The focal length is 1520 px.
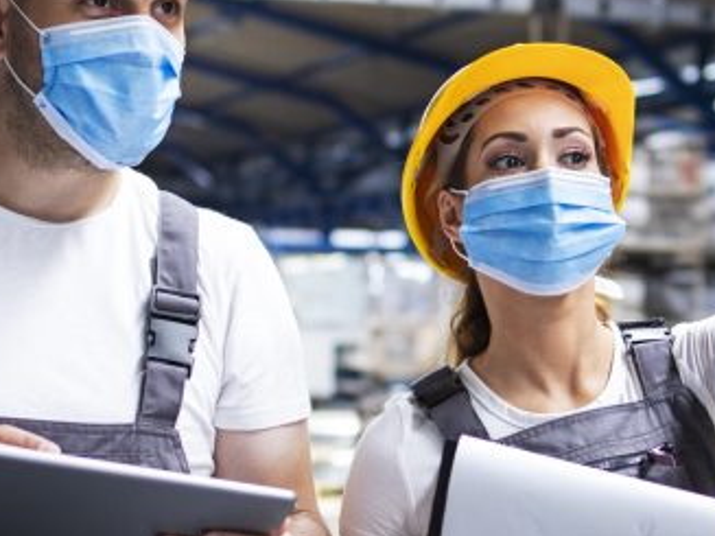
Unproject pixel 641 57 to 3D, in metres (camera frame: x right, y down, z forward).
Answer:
(3.09, -2.28, 16.42)

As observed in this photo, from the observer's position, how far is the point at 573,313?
2.18 meters

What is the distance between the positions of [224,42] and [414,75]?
98.2 inches

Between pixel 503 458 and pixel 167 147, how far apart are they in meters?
27.0

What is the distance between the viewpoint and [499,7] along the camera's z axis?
441 inches

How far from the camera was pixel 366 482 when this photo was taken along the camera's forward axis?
2.06m

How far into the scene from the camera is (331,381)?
1058 cm

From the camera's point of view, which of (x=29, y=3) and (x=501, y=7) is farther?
(x=501, y=7)

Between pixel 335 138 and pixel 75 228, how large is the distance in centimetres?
2262

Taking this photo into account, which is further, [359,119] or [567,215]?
[359,119]

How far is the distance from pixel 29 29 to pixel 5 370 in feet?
1.47

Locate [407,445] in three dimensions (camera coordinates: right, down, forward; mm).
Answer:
(68, 240, 2057)

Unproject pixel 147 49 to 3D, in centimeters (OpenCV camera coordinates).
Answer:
(-27, -28, 197)

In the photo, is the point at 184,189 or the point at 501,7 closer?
the point at 501,7

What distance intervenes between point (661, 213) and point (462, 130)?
8541mm

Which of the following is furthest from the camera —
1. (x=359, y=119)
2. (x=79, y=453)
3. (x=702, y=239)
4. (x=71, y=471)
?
(x=359, y=119)

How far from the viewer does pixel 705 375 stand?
2111 mm

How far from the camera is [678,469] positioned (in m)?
2.02

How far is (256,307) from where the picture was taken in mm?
1982

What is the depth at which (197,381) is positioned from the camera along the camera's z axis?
1.94 m

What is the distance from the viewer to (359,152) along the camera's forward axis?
2359 centimetres

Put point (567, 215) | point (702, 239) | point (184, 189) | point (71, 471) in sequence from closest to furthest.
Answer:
point (71, 471) < point (567, 215) < point (702, 239) < point (184, 189)

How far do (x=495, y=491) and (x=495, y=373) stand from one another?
48cm
